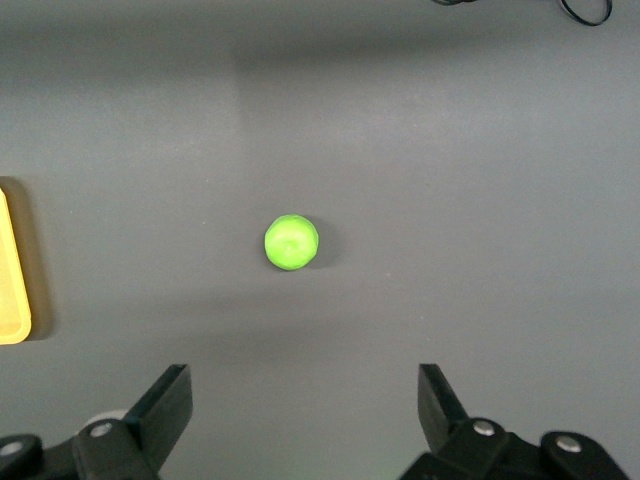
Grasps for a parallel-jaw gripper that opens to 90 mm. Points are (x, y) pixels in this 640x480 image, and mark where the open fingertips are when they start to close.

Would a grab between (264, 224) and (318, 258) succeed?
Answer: Yes

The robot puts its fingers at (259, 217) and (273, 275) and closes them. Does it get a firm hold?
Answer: No

